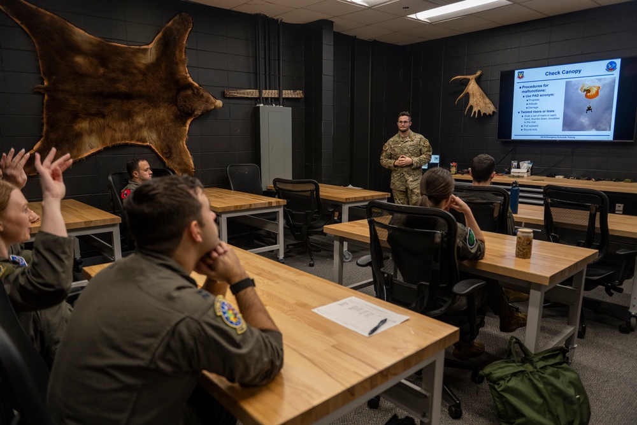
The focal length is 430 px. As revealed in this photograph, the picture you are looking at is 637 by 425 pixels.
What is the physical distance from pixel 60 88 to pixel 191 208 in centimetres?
414

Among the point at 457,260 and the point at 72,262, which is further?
the point at 457,260

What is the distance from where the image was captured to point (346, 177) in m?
6.76

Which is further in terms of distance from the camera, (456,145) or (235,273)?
(456,145)

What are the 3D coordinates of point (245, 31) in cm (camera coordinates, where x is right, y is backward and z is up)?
(-93, -549, 231)

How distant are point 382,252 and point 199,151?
145 inches

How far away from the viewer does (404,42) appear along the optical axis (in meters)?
6.99

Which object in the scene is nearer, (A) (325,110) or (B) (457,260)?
(B) (457,260)

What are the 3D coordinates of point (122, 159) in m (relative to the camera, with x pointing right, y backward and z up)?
(-2.17, -4.76, 0.59)

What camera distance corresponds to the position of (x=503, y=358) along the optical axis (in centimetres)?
263

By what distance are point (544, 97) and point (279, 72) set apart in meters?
3.53

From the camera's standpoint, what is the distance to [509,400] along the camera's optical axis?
194 centimetres

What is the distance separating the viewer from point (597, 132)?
5.23 metres

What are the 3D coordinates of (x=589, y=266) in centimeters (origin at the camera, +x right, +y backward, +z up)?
(187, -296, -37)

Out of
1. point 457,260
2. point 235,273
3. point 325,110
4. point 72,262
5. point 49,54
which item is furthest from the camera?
point 325,110

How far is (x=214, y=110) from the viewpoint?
17.6 ft

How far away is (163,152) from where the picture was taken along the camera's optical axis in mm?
5047

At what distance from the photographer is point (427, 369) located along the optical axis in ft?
4.60

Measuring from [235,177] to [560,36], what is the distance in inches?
178

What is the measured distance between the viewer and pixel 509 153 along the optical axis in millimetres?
6145

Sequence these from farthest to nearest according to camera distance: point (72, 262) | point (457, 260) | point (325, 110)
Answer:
point (325, 110), point (457, 260), point (72, 262)

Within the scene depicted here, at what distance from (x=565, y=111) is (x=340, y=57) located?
125 inches

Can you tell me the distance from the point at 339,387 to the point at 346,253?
3.72 m
